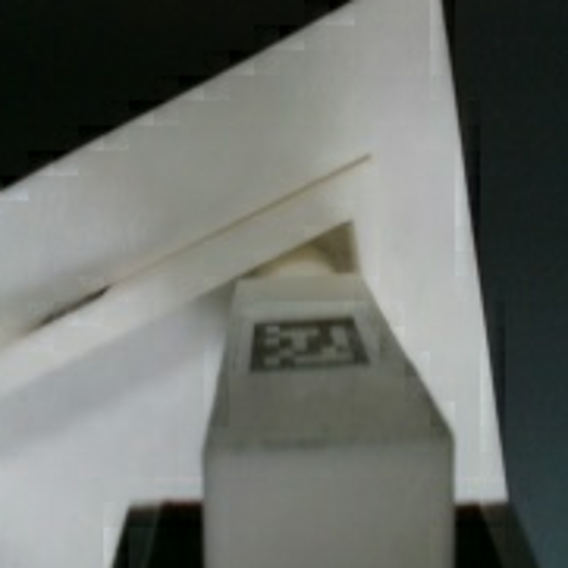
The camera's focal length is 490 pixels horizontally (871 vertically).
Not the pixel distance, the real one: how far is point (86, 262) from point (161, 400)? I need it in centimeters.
About 4.0 centimeters
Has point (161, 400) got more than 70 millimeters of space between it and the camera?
Yep
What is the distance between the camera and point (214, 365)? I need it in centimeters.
About 15.2 centimeters
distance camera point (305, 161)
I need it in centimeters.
About 11.8 centimeters
